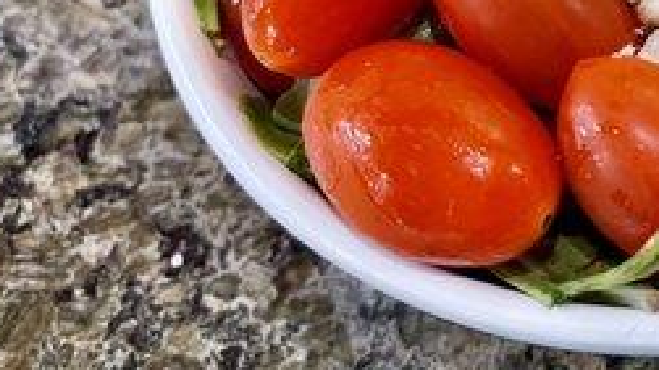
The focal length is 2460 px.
Q: 0.7 inches: is the cherry tomato near (431, 156) wider than that? Answer in JSON.
A: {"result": true}
Q: Find the distance between the cherry tomato near (431, 156) and the camera. Answer in inches. Round it. Answer in JSON.
A: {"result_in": 14}
